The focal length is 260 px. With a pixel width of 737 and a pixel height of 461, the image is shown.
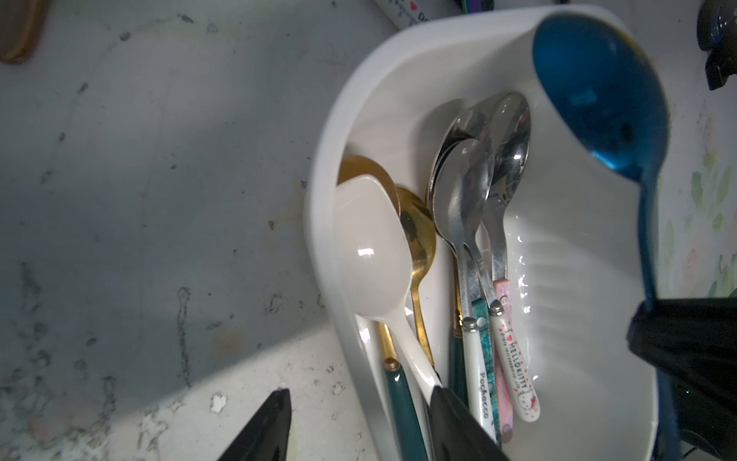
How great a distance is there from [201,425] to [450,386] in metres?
0.137

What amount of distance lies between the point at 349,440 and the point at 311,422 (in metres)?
0.027

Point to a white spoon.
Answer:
(370, 247)

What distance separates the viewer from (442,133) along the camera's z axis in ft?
0.444

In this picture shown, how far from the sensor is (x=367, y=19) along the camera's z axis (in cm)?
12.2

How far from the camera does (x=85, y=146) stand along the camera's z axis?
8.9 cm

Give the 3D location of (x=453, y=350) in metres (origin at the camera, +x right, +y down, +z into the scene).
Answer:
(0.056, 0.065, 0.161)

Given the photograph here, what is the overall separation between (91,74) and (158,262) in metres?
0.064

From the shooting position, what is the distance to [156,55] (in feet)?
0.307

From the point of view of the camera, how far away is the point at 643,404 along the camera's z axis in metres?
0.148

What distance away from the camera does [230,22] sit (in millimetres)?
101

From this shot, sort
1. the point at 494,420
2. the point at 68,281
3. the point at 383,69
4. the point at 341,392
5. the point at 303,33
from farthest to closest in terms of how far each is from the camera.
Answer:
the point at 494,420
the point at 341,392
the point at 303,33
the point at 68,281
the point at 383,69

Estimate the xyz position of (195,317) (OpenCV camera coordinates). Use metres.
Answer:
(-0.070, 0.031, 0.108)

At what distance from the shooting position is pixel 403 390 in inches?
5.56

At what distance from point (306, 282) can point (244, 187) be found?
1.92 inches

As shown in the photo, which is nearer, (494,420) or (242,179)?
(242,179)

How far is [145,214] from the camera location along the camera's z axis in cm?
9.7

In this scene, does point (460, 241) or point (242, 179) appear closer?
point (242, 179)
